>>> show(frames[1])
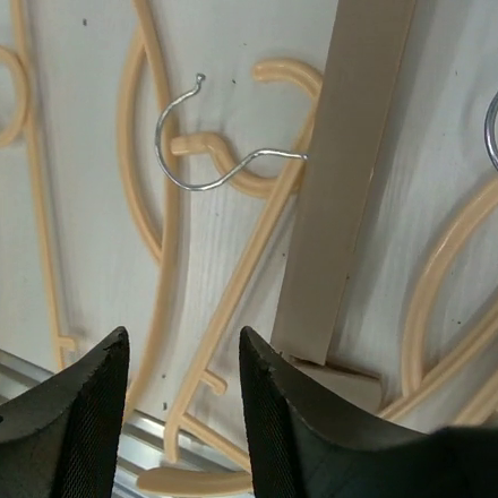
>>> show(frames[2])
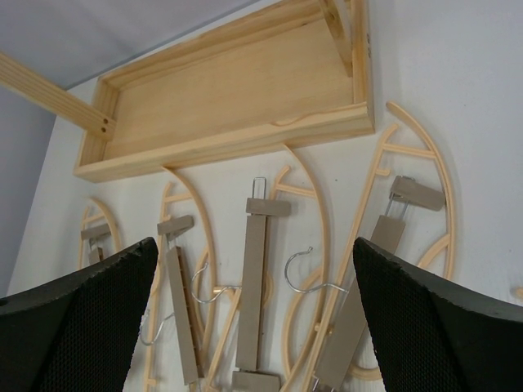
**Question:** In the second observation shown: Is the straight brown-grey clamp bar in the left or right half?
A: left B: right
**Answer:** B

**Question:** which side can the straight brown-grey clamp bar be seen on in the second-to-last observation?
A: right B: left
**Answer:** A

